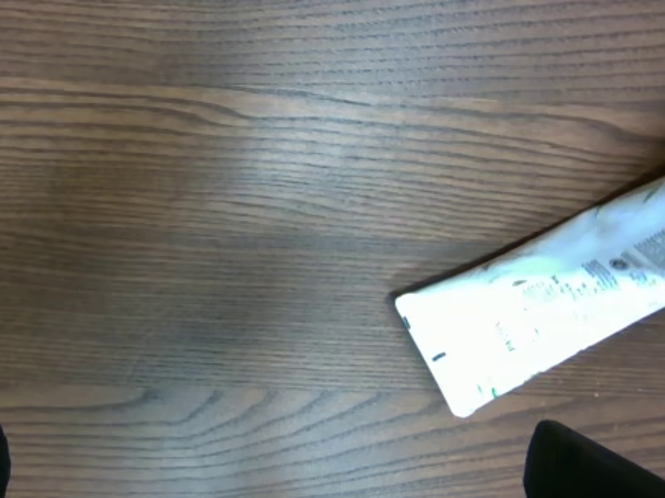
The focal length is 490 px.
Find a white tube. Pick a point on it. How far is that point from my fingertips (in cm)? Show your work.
Where the fingertips would meet: pixel (254, 448), depth ≈ 9.5 cm
White tube: pixel (502, 320), depth ≈ 26.9 cm
Ahead = object depth − fingertip depth = 26.9 − 9.5 = 17.4 cm
Right of the fingertips ≈ 13.4 cm
Down from the fingertips ≈ -0.9 cm
Distance = √(ahead² + right² + down²) = √(17.4² + 13.4² + (-0.9)²) = 22.0 cm
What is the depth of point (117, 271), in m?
0.262
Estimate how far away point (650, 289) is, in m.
0.242
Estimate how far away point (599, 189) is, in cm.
26.2
